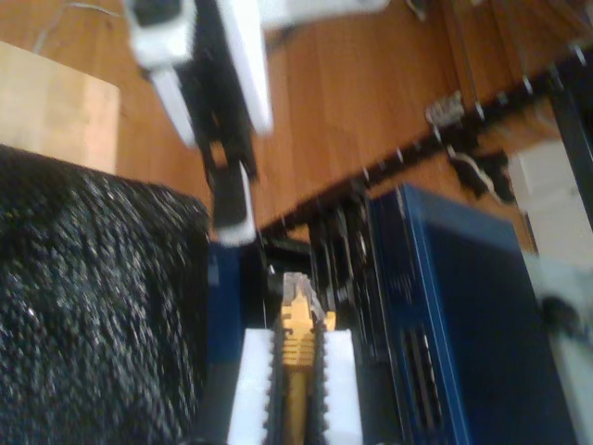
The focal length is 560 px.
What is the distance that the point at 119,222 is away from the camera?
0.566 m

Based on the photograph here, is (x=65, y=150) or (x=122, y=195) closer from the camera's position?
(x=122, y=195)

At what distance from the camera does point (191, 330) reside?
0.589 meters

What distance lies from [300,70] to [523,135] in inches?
51.22

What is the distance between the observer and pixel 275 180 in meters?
1.984

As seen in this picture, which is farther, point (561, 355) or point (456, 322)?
point (561, 355)

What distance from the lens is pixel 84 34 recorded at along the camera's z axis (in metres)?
1.762

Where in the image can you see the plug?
(298, 298)

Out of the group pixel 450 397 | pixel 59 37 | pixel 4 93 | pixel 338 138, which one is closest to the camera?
pixel 450 397

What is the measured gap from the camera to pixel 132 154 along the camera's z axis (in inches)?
67.60

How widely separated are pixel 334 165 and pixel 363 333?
1.755 m

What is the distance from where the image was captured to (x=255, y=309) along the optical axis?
2.241 ft

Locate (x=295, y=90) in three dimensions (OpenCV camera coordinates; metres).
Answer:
(-0.033, -0.517, 2.246)

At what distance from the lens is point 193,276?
0.611m

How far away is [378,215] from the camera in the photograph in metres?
0.561

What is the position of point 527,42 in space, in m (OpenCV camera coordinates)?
(1.185, -0.942, 3.006)

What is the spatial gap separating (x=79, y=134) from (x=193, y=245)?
0.206 m

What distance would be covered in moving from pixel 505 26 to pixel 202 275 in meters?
2.992
